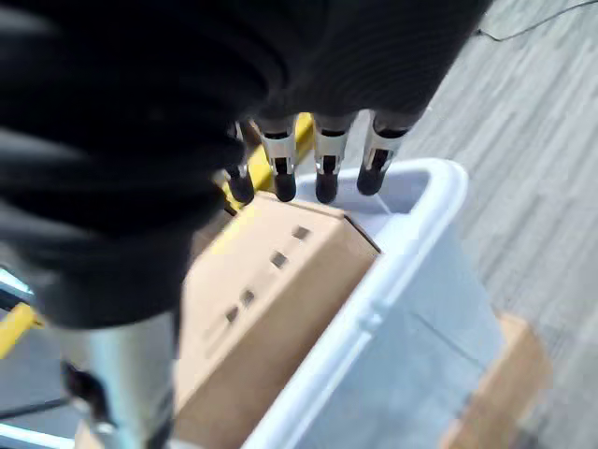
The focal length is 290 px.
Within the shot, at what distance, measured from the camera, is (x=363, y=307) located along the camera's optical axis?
24.3 cm

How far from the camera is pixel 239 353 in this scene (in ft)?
0.831

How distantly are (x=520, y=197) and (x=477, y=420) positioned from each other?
593 mm

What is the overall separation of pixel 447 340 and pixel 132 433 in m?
0.308

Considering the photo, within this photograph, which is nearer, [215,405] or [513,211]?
[215,405]

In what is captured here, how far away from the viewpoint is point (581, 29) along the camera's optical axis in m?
0.924

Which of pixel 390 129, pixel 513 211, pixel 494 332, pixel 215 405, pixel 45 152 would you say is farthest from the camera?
pixel 513 211

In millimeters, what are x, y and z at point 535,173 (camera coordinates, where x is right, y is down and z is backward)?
(633, -165, -745)

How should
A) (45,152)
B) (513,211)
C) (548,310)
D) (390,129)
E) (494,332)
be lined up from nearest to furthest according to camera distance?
(45,152) → (390,129) → (494,332) → (548,310) → (513,211)

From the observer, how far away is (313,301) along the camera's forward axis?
263 millimetres

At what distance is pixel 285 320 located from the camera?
259mm

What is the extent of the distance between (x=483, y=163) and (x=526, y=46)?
59.7 centimetres

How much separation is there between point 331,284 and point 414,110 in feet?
0.624

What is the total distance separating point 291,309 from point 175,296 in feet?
0.628

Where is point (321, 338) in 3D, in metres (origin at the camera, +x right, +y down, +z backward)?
(0.033, 0.090, -0.267)

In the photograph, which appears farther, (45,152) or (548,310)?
(548,310)

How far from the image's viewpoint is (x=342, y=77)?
7.6 cm

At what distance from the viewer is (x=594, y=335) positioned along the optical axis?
1.536 feet

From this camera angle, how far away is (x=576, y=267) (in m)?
0.552

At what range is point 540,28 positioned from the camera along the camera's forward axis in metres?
1.070

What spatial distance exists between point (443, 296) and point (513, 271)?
47.2 centimetres

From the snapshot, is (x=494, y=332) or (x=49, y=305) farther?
(x=494, y=332)

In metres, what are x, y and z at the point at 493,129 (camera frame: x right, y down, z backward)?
(0.662, -0.346, -0.938)
